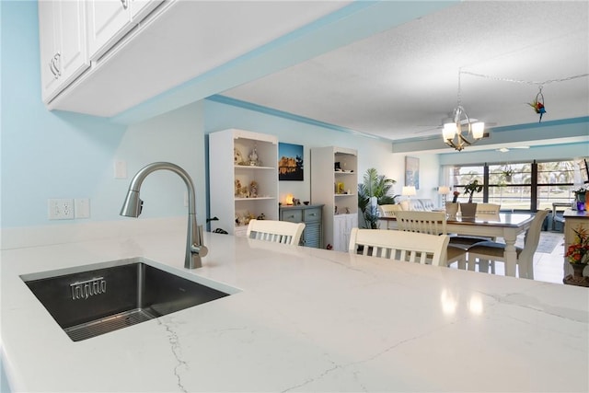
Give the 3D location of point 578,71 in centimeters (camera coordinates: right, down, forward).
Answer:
(276, -122, 312)

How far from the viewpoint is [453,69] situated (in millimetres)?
3057

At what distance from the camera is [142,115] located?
5.98 feet

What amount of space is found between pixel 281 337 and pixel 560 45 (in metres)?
3.27

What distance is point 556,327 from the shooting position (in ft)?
2.15

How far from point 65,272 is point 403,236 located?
131 centimetres

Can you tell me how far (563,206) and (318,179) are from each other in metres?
7.32

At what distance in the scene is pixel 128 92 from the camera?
1.52 metres

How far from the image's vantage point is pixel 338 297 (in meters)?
0.85

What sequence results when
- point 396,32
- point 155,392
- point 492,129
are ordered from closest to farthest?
point 155,392 < point 396,32 < point 492,129

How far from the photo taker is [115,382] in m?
0.49

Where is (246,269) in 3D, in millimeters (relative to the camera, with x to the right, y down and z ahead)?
(-171, 257, 1138)

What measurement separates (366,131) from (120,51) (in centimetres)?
548

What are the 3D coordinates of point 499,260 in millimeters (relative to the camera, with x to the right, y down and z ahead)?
(1906, 591, 2990)

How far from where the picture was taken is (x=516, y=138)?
5.74 metres

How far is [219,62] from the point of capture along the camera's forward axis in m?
1.26

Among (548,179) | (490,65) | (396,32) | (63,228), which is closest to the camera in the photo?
(63,228)

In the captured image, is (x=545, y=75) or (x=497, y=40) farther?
(x=545, y=75)

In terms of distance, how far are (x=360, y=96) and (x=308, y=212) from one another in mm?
1671

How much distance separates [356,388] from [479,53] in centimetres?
307

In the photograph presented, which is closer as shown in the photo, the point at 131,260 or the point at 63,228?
the point at 131,260

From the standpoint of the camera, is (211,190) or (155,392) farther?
(211,190)

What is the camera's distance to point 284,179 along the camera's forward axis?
4613 mm
